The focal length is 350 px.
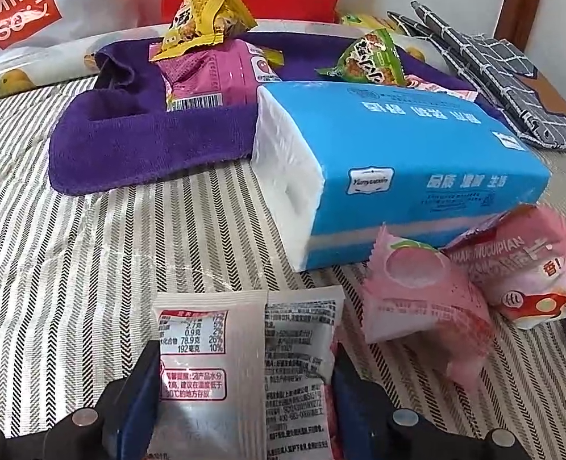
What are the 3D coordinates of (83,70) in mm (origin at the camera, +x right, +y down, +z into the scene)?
(-207, -179, 304)

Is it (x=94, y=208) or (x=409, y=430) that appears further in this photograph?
(x=94, y=208)

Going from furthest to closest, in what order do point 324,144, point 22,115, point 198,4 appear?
point 22,115 → point 198,4 → point 324,144

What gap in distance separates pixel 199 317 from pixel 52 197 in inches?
5.64

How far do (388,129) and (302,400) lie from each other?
110mm

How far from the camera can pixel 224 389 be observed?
0.089m

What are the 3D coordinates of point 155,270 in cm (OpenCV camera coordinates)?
(-5.6, 1.7, 14.6)

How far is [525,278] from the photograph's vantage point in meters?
0.125

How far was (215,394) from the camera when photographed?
8.9 centimetres

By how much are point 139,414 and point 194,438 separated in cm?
2.3

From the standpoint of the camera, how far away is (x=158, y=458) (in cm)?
8.5

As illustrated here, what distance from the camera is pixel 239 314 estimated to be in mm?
97

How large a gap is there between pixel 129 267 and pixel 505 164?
0.186 meters

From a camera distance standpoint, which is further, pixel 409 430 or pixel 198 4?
pixel 198 4

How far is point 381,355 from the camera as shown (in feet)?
0.421

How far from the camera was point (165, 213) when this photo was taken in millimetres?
173

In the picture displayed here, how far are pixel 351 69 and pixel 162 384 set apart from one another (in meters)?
0.312

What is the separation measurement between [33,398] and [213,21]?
228 mm

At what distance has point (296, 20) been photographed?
1.296ft

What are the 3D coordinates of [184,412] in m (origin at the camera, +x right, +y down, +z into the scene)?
(-0.028, 0.052, 0.088)

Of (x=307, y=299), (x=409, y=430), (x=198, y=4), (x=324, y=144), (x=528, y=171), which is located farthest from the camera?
(x=198, y=4)

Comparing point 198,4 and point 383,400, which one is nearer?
point 383,400

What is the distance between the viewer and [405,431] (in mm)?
66
